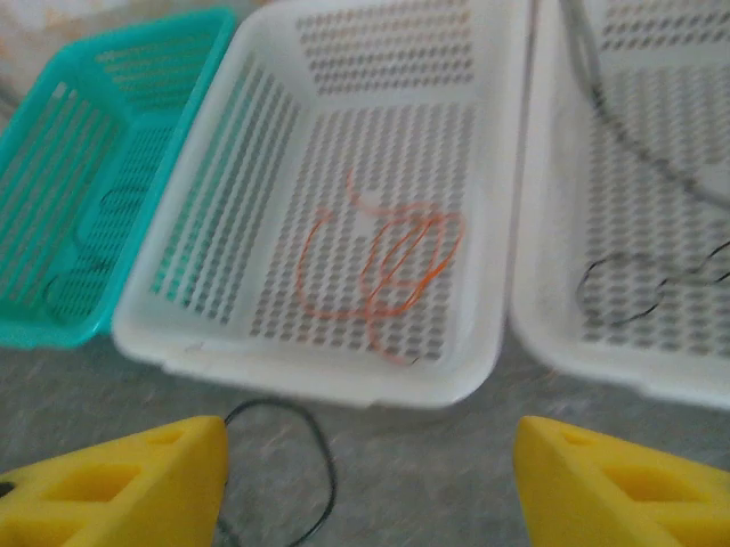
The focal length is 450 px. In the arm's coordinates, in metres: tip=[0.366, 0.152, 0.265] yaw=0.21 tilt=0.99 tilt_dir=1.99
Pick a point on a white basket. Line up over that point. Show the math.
White basket: at (396, 91)
Where the gripper would land: (480, 488)
Error right in the image ≈ -0.037 m
Error up in the image ≈ 0.363 m
Image right, in the arm's axes = (cos(yaw), sin(yaw)) = (cos(0.21), sin(0.21)) = (0.978, 0.208)
Image up, in the arm's axes = (-sin(yaw), cos(yaw)) = (-0.208, 0.978)
Move = error right * image right + error up * image up = -0.037 * (0.978, 0.208) + 0.363 * (-0.208, 0.978) = (-0.112, 0.347) m
Goal = tip + move = (0.366, 0.152) + (-0.112, 0.347) = (0.254, 0.499) m
Distance to move = sqrt((-0.112)^2 + 0.347^2) = 0.365 m
Lined up already (within 0.02 m)? 0.365 >= 0.02, so no
